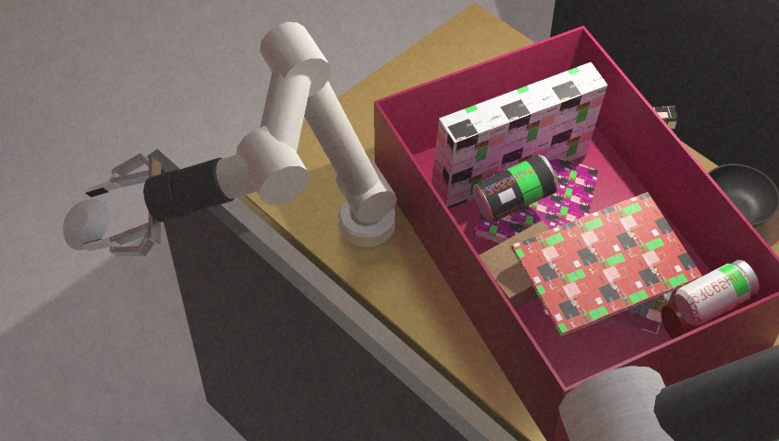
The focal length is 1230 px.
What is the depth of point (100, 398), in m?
2.597
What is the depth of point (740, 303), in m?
1.832
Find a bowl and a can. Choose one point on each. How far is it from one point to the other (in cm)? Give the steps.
Bowl: pixel (748, 191), depth ≈ 209.7 cm
Can: pixel (515, 188), depth ≈ 191.1 cm
Offset across the image ≈ 41.5 cm
Depth offset = 209.7 - 191.1 = 18.6 cm
Straight-line distance = √(offset across the image² + depth offset²) = √(41.5² + 18.6²) = 45.5 cm
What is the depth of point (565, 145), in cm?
209.5
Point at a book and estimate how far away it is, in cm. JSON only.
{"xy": [604, 263], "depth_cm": 186.0}
